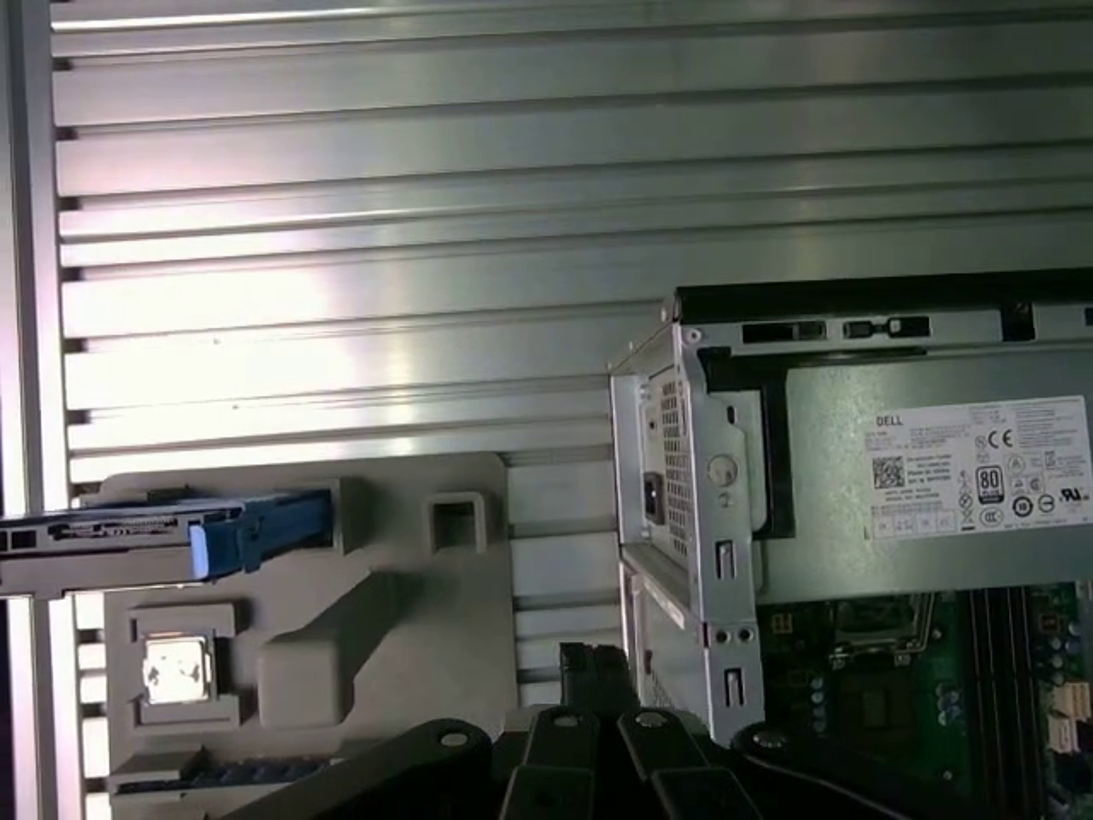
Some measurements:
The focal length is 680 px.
[request] To centre the square silver chip seen at (176,667) in the next shot, should the wrist yaw left or right?
[reply] left
[request] Pushing the square silver chip seen at (176,667) leftward: does that bring it nearer the image centre?
[reply] no
